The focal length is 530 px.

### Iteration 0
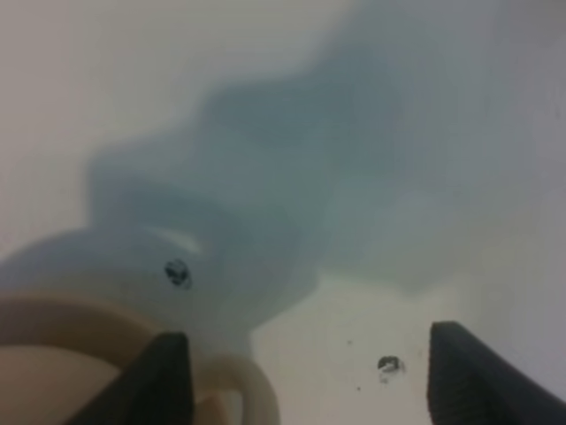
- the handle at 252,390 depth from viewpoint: 16.1 cm
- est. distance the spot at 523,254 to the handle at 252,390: 9.2 cm
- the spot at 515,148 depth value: 15.7 cm
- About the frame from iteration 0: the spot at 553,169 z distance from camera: 16.0 cm

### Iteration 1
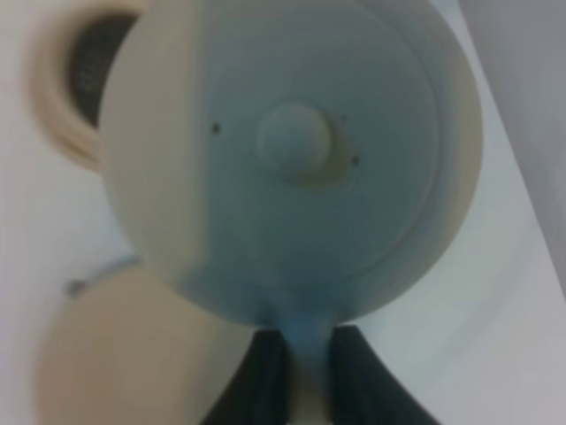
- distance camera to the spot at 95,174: 24.0 cm
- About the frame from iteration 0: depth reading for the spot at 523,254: 16.3 cm
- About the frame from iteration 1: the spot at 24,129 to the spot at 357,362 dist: 18.7 cm

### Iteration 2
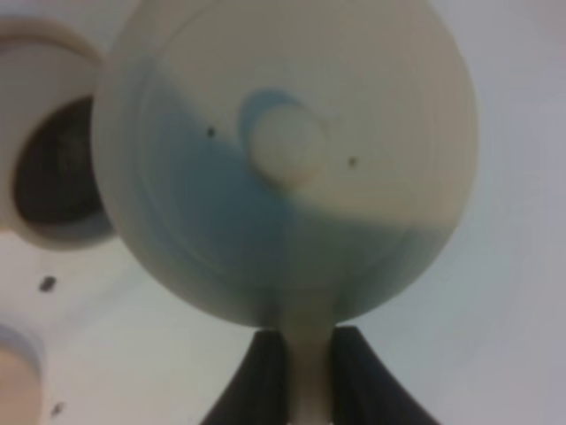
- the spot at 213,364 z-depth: 35.9 cm
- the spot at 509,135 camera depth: 31.8 cm
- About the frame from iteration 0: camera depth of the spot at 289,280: 15.7 cm

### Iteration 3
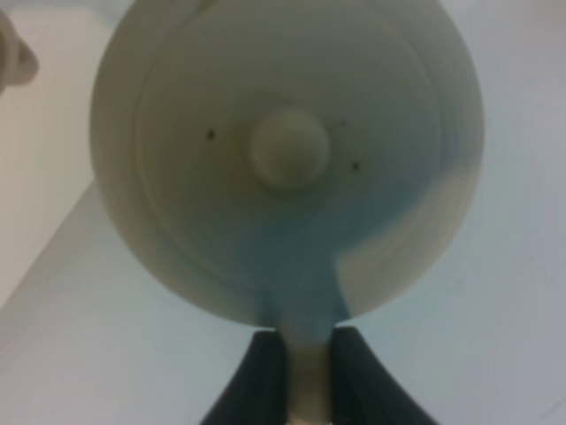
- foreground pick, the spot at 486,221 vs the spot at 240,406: The spot at 240,406
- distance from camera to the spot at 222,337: 40.4 cm
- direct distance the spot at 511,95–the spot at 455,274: 10.9 cm
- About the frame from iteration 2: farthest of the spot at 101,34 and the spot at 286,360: The spot at 101,34
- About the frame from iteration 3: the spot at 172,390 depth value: 43.2 cm
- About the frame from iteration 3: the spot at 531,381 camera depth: 33.7 cm
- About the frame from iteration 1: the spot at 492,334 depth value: 37.4 cm
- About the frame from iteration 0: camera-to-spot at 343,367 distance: 16.3 cm
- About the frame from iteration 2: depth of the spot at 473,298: 36.0 cm
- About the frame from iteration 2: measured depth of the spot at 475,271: 35.3 cm
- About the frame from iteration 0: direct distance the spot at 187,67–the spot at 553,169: 11.0 cm
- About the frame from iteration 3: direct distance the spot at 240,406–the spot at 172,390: 37.3 cm
